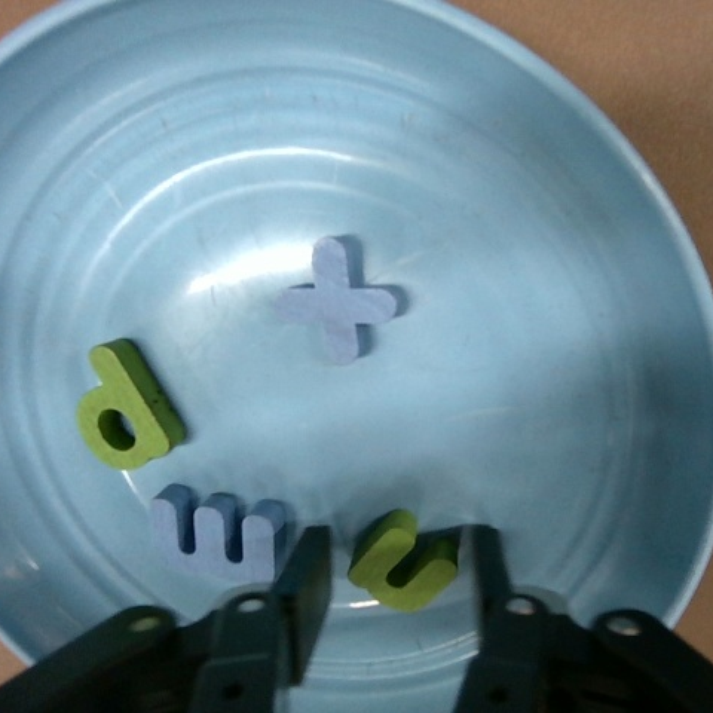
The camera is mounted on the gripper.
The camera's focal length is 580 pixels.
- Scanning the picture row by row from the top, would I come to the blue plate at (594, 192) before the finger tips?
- yes
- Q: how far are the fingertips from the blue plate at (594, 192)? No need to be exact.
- 5 inches
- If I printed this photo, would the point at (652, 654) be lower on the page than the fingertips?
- yes
